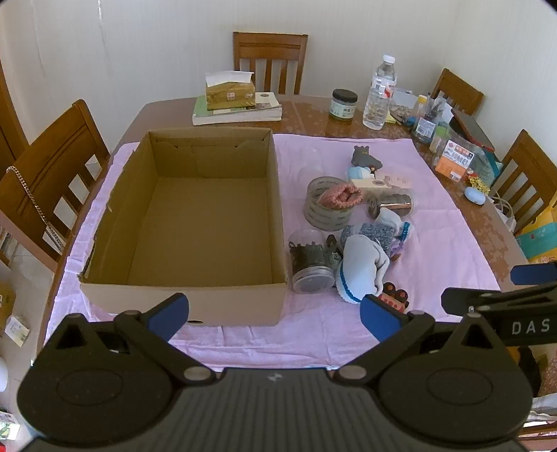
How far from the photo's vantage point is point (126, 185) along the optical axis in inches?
13.21

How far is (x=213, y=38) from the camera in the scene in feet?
3.666

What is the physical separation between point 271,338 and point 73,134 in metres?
0.664

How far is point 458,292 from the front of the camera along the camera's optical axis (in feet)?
0.458

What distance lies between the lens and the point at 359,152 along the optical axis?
0.529 meters

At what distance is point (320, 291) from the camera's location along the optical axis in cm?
35.0

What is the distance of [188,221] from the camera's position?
1.358 feet

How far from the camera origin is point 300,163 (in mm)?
542

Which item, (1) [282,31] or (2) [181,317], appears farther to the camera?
(1) [282,31]

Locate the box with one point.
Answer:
(193, 307)

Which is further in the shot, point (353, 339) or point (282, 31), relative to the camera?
point (282, 31)

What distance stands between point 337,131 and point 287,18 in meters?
0.941

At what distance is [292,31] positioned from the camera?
3.717 feet

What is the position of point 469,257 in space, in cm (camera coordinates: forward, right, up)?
(40.9, 36.6, -5.7)

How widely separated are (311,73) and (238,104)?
91.7cm

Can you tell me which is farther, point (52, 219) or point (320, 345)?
point (52, 219)

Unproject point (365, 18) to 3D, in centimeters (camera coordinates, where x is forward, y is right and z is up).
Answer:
(106.0, 48.1, 114.6)

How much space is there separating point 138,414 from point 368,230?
14.16 inches
